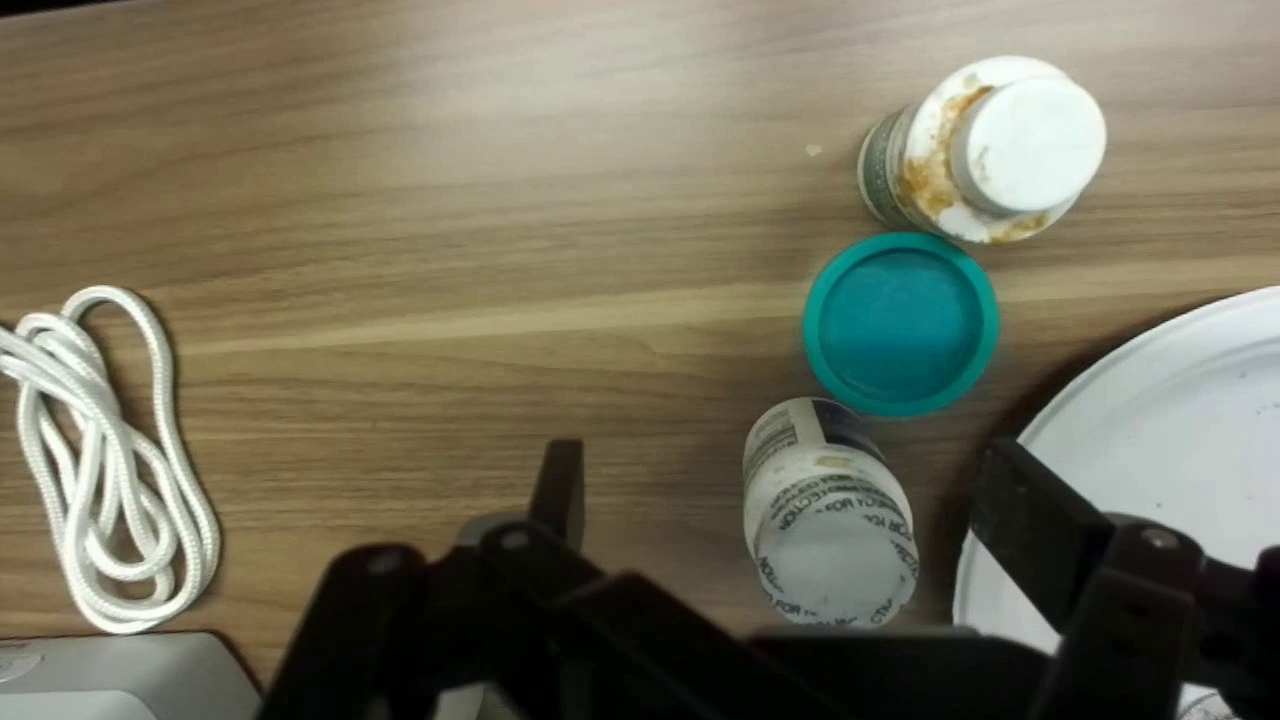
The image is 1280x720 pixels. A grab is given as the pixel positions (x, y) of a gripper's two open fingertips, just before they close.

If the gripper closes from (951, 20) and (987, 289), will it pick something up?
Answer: Yes

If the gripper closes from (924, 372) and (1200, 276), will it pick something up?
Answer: No

